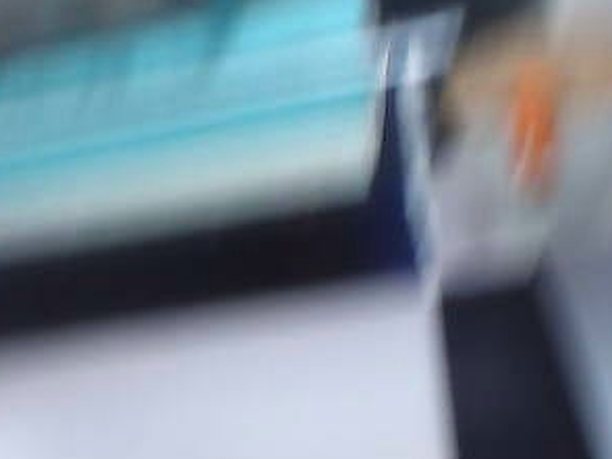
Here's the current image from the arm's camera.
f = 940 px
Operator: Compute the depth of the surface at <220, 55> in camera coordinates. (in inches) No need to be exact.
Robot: 22
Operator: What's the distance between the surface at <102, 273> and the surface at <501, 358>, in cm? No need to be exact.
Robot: 21
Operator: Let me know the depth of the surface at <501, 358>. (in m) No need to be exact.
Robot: 0.42
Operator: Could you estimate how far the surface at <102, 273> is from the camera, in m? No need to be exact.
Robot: 0.50
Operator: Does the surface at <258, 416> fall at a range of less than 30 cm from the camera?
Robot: No.
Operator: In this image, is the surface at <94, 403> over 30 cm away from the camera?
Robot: Yes.
